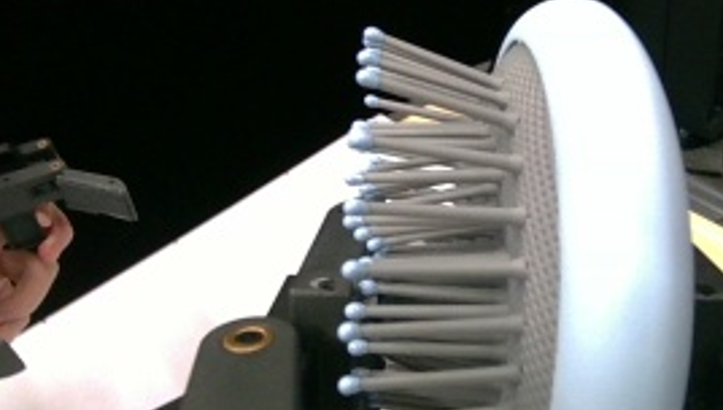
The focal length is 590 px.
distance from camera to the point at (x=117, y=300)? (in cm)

54.3 centimeters

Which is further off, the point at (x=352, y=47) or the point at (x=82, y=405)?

The point at (x=352, y=47)

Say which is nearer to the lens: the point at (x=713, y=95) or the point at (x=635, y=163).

The point at (x=635, y=163)

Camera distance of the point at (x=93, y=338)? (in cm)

52.0 centimeters

